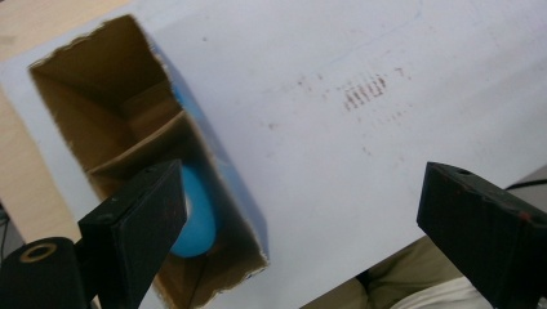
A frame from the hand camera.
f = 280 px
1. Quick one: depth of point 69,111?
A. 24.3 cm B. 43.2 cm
A. 24.3 cm
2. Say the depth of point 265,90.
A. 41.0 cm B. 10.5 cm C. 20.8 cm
A. 41.0 cm
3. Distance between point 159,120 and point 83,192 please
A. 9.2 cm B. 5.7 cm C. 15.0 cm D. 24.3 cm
C. 15.0 cm
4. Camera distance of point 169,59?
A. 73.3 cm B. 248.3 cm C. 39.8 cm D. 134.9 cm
C. 39.8 cm
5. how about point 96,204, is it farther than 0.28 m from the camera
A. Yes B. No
A. Yes
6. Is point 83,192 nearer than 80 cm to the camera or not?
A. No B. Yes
B. Yes
